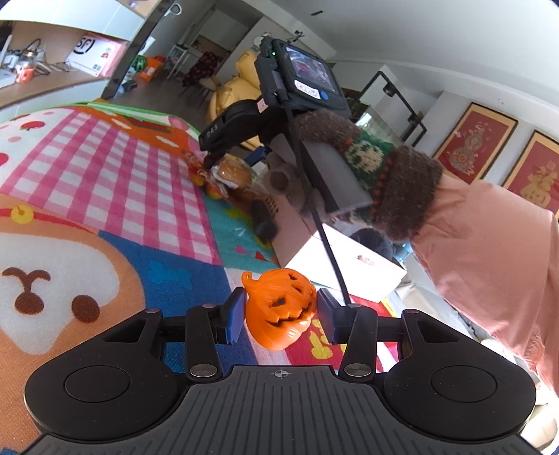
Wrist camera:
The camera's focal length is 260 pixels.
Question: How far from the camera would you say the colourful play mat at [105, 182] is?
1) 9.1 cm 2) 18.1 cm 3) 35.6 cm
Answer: 2) 18.1 cm

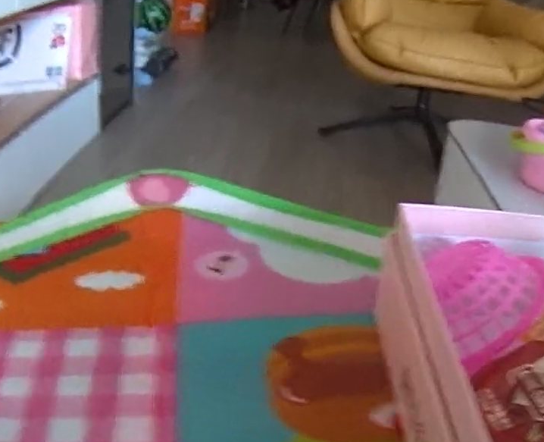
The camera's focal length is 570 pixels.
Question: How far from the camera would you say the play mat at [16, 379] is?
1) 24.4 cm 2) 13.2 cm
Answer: 1) 24.4 cm

